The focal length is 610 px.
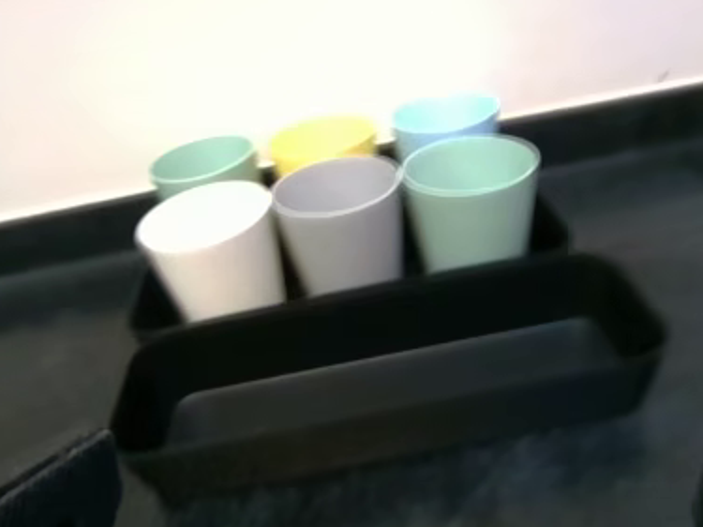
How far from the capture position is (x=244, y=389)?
373mm

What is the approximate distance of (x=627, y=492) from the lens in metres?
0.263

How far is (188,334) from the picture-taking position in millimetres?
359

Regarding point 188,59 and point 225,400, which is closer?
point 225,400

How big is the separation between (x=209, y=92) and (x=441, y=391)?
351 millimetres

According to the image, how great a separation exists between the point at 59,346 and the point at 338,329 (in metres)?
0.223

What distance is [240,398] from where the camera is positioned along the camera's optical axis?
0.367 meters

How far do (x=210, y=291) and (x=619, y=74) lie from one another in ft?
1.445

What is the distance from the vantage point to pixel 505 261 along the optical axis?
360mm

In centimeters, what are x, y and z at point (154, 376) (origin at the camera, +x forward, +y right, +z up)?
(36.0, -11.5, -6.7)

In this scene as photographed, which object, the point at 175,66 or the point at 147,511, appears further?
the point at 175,66

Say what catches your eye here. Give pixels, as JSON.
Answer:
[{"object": "tray", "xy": [388, 389]}]

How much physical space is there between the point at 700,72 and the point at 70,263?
62.1 cm

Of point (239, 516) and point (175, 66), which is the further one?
point (175, 66)

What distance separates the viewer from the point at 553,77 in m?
0.566

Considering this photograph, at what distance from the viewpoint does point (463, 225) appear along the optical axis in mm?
370

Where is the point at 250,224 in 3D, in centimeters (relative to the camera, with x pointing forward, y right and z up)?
(36.8, -6.0, 2.3)

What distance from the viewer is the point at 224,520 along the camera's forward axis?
294 millimetres
